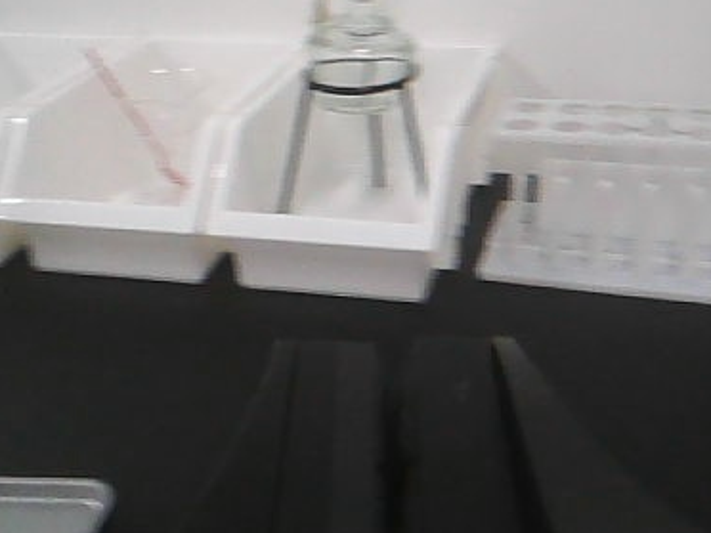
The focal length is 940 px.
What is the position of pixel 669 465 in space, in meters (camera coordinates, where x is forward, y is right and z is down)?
(0.490, 0.159, 0.100)

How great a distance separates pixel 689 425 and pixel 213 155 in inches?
13.16

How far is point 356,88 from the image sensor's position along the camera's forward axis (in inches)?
24.89

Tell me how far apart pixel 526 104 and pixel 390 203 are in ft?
0.464

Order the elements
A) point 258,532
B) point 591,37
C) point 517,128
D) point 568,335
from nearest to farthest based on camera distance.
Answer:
point 258,532 → point 568,335 → point 517,128 → point 591,37

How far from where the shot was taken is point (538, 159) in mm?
630

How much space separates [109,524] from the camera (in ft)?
1.589

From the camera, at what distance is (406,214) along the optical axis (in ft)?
2.421

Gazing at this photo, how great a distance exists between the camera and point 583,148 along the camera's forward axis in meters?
0.614

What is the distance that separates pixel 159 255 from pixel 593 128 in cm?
30.8

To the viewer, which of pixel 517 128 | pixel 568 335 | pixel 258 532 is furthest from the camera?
pixel 517 128

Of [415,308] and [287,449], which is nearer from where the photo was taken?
[287,449]

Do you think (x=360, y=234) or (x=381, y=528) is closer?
(x=381, y=528)

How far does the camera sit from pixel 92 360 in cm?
60.6

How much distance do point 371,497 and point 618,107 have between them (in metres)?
0.609

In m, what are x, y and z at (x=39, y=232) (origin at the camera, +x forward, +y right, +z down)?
(0.677, -0.220, -0.025)

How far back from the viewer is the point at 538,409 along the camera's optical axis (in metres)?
0.099

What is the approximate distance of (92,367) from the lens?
1.968 feet

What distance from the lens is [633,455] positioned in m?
0.497

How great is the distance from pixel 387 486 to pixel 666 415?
467mm

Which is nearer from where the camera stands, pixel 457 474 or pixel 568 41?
pixel 457 474

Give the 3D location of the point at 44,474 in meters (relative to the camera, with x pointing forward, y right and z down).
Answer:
(0.518, -0.160, 0.107)

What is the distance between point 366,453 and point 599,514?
2.3cm
